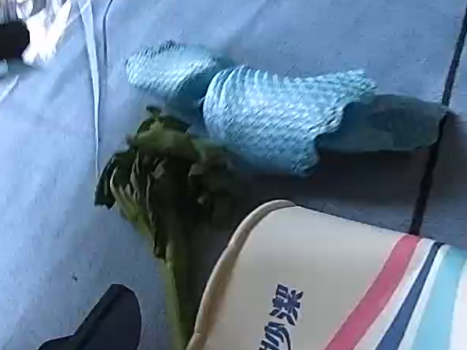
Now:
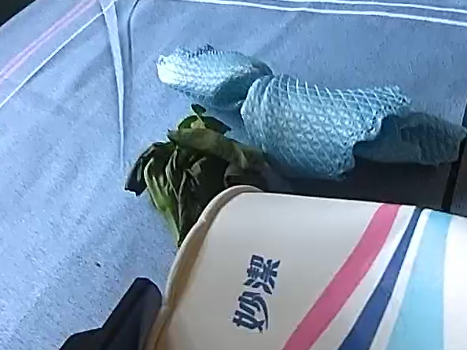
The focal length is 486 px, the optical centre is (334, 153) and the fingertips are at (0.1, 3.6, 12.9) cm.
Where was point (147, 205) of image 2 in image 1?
[118, 215]
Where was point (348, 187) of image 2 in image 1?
[315, 183]
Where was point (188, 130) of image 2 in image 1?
[146, 134]
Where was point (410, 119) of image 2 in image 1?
[377, 103]
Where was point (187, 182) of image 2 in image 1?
[152, 186]
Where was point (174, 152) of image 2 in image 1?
[136, 159]
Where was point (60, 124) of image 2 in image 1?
[39, 134]
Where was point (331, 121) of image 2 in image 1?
[290, 114]
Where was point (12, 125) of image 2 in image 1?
out of view
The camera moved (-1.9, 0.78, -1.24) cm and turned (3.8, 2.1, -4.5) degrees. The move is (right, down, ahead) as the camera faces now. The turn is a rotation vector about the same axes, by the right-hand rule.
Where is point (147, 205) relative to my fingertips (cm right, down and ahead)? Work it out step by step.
Match in image 1: (118, 215)
Lens distortion: too large to triangulate
Depth: about 19.8 cm
Right of the camera: about -8.1 cm
Down from the camera: about 2.3 cm
From the fingertips = (right, down, depth) - fingertips = (-8.1, 2.3, 19.8) - (0.1, 3.6, 12.9) = (-8.2, -1.3, 6.9) cm
If I closed now, would that point be between the fingertips? no
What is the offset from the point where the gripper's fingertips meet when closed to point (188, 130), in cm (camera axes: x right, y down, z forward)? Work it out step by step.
Match in image 1: (146, 134)
Lens distortion: large, but it has little effect on this depth
Without the rotation = (146, 134) rotated by (-3.8, -2.1, 4.5) degrees = (126, 151)
Parallax in x = 126 - 188 = -62 px
Pixels from centre = 126 - 334 = -208 px
Depth = (focal length * move right - pixels from centre * move ahead) / parallax = (486 * (-1.9) - (-208) * (-1.24)) / (-62) = (-923.4 - 257.92) / (-62) = -1181.32 / (-62) = 19.1 cm
Right of the camera: about -5.9 cm
Down from the camera: about -0.9 cm
From the fingertips = (right, down, depth) - fingertips = (-5.9, -0.9, 19.1) - (0.1, 3.6, 12.9) = (-6.0, -4.5, 6.2) cm
If I closed now, would that point be between the fingertips? no
